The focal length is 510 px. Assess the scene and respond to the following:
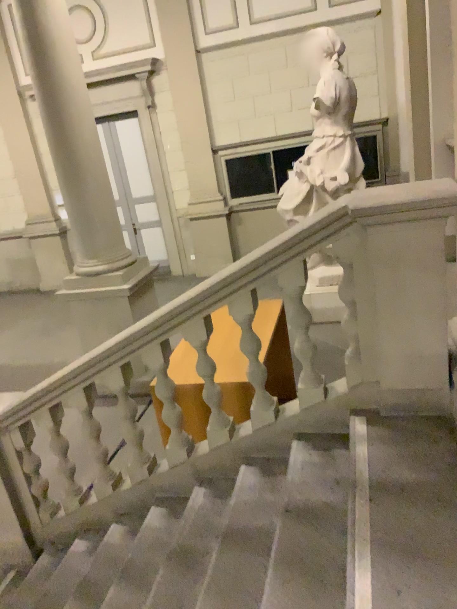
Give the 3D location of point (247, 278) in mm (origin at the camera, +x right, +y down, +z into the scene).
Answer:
(96, -93, 2420)

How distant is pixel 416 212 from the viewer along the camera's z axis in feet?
6.80

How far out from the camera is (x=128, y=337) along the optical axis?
2.70 m

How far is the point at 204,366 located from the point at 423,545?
1.36 meters

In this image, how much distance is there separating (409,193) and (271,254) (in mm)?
655

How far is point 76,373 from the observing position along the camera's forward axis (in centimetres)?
289

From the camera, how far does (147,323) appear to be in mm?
2686

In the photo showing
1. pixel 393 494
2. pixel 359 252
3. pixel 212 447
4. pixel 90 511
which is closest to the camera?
pixel 393 494

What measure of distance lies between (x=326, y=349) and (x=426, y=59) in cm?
279

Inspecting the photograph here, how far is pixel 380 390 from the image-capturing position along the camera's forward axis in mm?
2432

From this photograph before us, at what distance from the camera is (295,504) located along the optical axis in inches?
88.0

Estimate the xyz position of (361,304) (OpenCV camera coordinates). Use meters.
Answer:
(0.62, 0.03, 2.33)

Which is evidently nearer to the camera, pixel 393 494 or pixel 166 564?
pixel 393 494

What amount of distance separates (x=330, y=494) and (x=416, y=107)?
3.42 m

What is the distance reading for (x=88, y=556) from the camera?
9.98 feet

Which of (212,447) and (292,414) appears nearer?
(292,414)

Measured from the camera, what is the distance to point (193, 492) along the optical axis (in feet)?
9.34

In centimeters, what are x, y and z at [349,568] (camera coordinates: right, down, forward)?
(40, 89, 167)

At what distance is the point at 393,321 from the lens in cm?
228

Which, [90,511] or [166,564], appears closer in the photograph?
[166,564]

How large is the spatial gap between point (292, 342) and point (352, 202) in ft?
2.53

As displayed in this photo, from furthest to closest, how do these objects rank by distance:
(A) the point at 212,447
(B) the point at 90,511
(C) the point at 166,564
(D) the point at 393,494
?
1. (B) the point at 90,511
2. (A) the point at 212,447
3. (C) the point at 166,564
4. (D) the point at 393,494

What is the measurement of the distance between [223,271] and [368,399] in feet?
3.12
